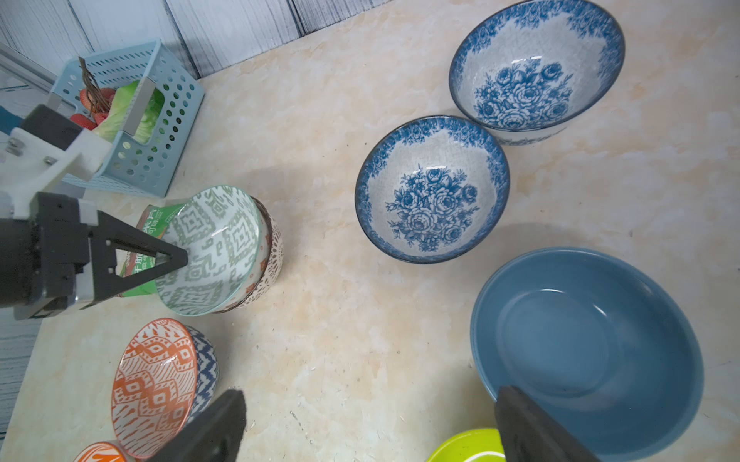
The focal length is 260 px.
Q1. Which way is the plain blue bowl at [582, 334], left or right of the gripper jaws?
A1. right

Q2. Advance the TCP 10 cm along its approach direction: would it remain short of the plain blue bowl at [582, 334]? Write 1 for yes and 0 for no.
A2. 0

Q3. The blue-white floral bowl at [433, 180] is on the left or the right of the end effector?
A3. right

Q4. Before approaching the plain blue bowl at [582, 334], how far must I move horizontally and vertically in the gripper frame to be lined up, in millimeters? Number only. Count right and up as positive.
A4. 153, -51

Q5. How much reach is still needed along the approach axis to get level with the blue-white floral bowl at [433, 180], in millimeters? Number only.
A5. 195

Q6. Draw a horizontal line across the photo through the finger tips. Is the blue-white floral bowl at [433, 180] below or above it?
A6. above

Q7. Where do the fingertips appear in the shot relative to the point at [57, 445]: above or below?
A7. above

